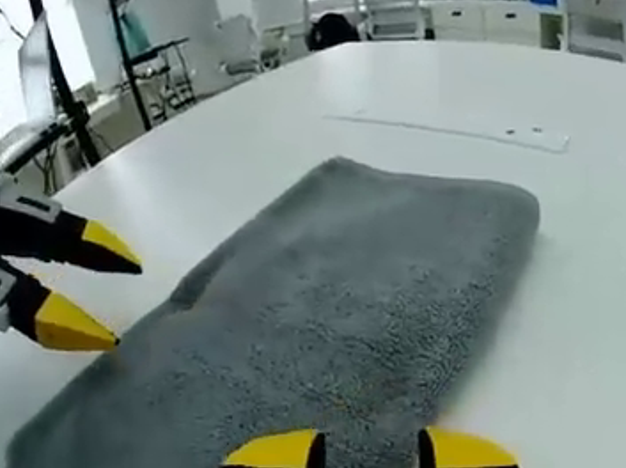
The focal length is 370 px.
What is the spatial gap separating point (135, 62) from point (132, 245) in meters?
1.754

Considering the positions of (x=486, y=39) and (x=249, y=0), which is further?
(x=249, y=0)

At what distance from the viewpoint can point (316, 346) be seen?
6.99 inches

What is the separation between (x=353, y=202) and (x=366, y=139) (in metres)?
0.161

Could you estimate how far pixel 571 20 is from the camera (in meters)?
1.693

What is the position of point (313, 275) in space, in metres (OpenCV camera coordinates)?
(0.000, 0.024, 0.219)

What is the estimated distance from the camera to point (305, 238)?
0.247m

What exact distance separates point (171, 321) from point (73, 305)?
2.55 inches

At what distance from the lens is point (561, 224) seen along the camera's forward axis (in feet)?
0.732

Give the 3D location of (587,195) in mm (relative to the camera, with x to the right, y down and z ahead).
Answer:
(217, -35, 240)

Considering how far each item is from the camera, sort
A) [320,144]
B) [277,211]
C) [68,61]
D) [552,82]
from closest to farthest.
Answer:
[277,211]
[320,144]
[552,82]
[68,61]

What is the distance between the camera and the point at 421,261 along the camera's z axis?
0.203 m

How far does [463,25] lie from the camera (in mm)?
2219

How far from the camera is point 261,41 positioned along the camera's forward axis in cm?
333.8

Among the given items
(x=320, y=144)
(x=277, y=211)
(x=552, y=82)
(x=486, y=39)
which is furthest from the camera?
(x=486, y=39)

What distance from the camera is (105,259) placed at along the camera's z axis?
0.219 m

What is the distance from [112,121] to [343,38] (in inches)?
65.22

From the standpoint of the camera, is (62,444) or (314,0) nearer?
(62,444)

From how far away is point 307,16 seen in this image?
2.607 metres

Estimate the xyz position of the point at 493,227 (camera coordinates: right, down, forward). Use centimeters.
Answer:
(10.9, -0.5, 20.9)

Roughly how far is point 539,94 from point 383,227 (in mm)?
386

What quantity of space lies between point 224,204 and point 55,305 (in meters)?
0.208

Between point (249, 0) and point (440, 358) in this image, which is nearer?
point (440, 358)
